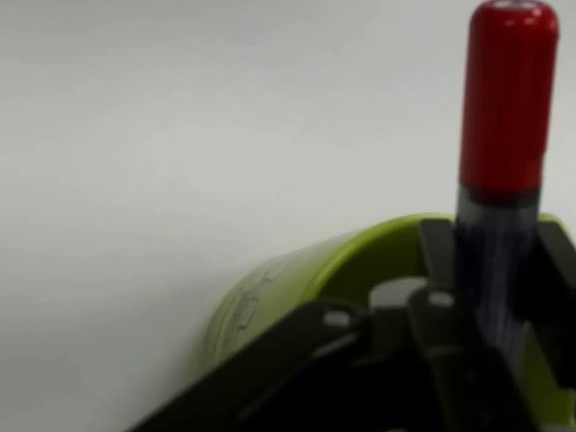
### depth from camera for the red-capped marker at (508,95)
(A) 24.8 centimeters (B) 13.6 centimeters (C) 45.4 centimeters
B

### The surface at (39,106) is less than 10 centimeters from camera, true?
(A) No (B) Yes
A

### Estimate how far the red-capped marker at (508,95) lies from the surface at (205,126) in the physical scene.
(A) 32.4 centimeters (B) 6.8 centimeters (C) 14.9 centimeters
C

### Along the viewing direction, how far away is the surface at (565,210)?
(A) 30.8 centimeters (B) 20.2 centimeters (C) 71.3 centimeters (D) 46.9 centimeters
A

### Which is nearer in depth, the surface at (267,319) or the surface at (205,126)?
(A) the surface at (267,319) (B) the surface at (205,126)
A

### In the actual world, the surface at (565,210) is how far from the surface at (11,95)?
(A) 22.2 centimeters (B) 5.8 centimeters (C) 11.4 centimeters
A

### Could you estimate how far the surface at (11,95) is from the camera?
(A) 13.4 centimeters (B) 3.9 centimeters (C) 7.2 centimeters (D) 24.8 centimeters
D

### Can you tell how far the surface at (72,141) is from the camera?
(A) 15.8 centimeters (B) 25.2 centimeters
B

